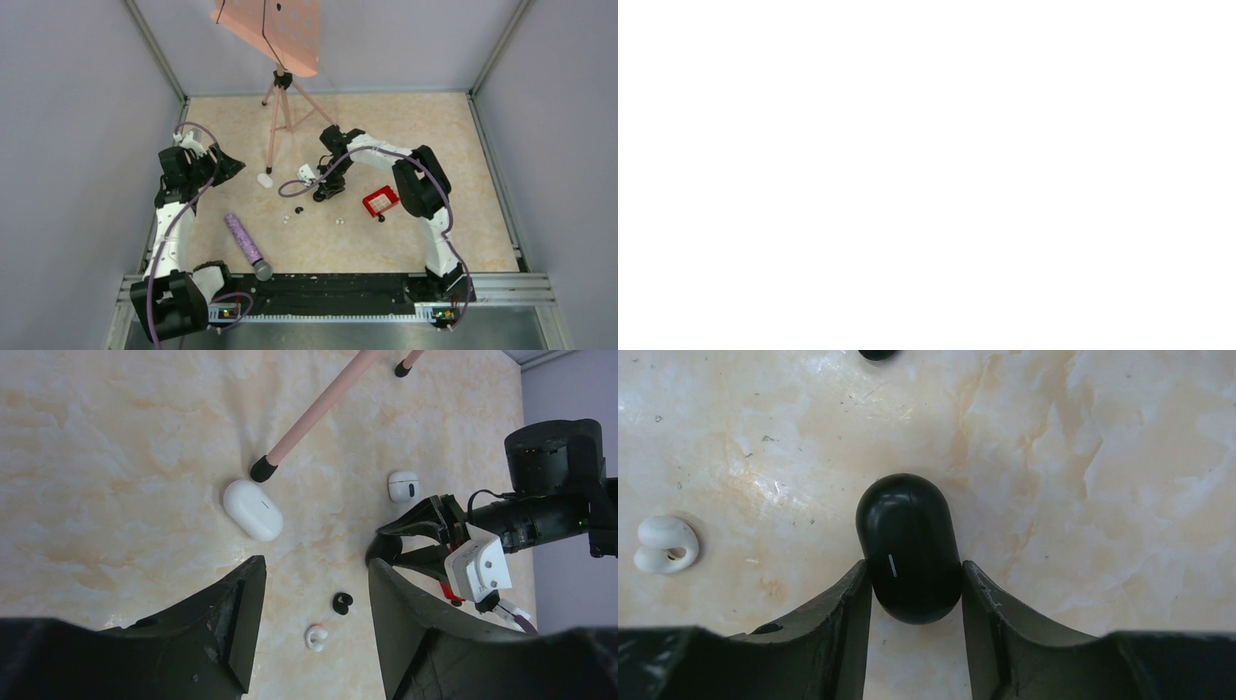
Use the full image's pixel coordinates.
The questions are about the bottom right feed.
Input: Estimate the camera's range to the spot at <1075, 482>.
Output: The camera is 14.4 centimetres from the spot at <1075, 482>.
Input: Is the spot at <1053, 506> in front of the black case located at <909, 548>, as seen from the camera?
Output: No
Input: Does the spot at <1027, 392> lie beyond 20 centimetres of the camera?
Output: No
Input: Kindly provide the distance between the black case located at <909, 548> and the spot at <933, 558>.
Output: Looks like 1.1 centimetres.
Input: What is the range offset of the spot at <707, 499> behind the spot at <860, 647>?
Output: About 2.9 centimetres.
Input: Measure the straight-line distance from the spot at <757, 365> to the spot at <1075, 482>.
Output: About 14.7 centimetres, straight-line.
